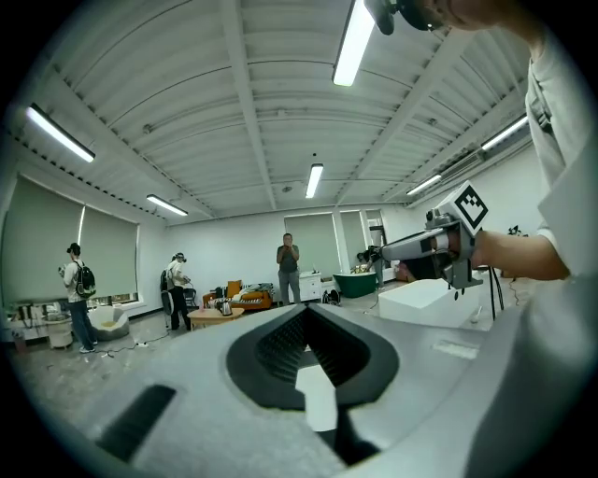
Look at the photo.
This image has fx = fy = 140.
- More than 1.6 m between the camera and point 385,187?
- Yes
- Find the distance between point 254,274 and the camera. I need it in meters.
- 3.96 m
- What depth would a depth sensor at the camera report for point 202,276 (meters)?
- 3.71 m
